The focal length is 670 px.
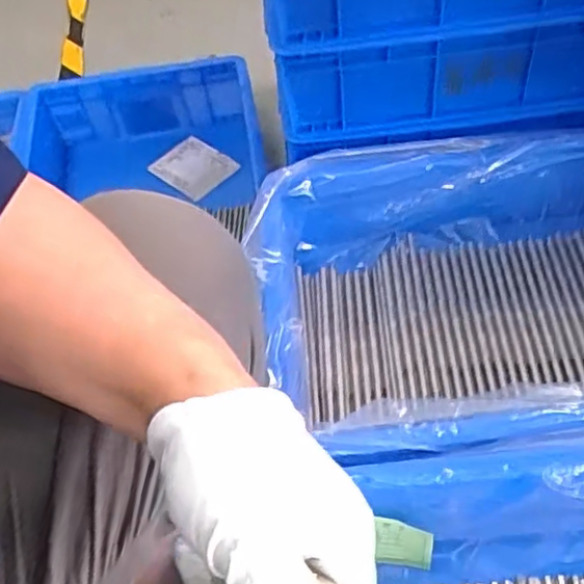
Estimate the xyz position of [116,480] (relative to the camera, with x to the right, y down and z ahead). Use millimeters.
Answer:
(-89, 97, 350)

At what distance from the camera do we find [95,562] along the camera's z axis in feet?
1.22

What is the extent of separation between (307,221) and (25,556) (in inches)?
15.88

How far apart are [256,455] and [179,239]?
0.689ft

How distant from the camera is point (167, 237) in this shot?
1.357 ft

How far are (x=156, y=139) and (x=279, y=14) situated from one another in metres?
0.48

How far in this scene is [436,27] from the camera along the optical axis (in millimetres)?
613

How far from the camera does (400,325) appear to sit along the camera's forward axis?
2.087ft

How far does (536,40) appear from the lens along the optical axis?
61.8cm

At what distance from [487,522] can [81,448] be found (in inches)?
12.52

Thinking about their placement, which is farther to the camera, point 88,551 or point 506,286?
point 506,286

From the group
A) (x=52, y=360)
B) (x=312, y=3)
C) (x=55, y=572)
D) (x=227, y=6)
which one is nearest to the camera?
(x=52, y=360)

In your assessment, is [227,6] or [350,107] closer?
[350,107]

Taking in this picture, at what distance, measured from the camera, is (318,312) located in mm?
699

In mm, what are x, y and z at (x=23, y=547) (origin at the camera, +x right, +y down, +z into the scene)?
(-140, 135, 360)

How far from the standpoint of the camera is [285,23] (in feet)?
1.98

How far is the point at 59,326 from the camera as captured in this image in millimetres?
279

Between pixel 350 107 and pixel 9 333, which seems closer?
pixel 9 333

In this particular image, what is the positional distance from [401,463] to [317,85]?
372mm

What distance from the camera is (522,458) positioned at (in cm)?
46.6

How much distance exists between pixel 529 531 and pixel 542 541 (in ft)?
0.07

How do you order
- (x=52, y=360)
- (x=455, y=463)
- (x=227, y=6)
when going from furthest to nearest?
(x=227, y=6)
(x=455, y=463)
(x=52, y=360)

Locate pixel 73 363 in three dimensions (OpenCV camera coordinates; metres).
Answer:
(-0.089, 0.029, 0.281)
